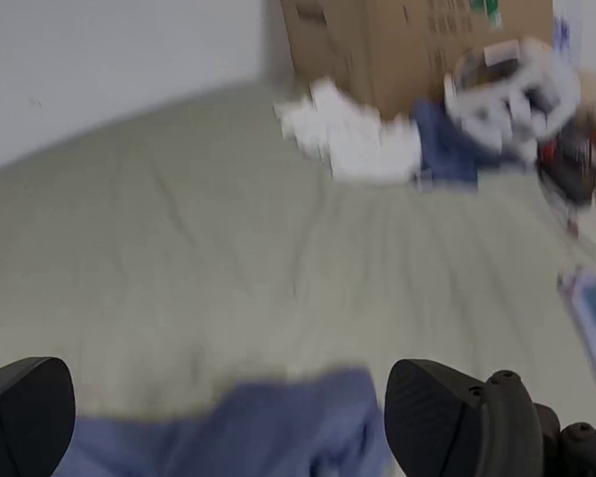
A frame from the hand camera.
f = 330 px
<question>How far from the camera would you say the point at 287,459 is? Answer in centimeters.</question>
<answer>24.6 centimeters</answer>
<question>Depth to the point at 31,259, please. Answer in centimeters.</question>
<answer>46.6 centimeters</answer>
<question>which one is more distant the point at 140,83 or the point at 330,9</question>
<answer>the point at 140,83</answer>
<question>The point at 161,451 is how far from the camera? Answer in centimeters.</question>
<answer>25.4 centimeters</answer>
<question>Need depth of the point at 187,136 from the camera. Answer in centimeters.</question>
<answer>75.0 centimeters</answer>
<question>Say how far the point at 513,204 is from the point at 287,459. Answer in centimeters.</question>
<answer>46.7 centimeters</answer>
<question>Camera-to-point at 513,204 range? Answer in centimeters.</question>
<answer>45.7 centimeters</answer>
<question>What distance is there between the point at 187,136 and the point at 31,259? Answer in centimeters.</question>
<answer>46.5 centimeters</answer>
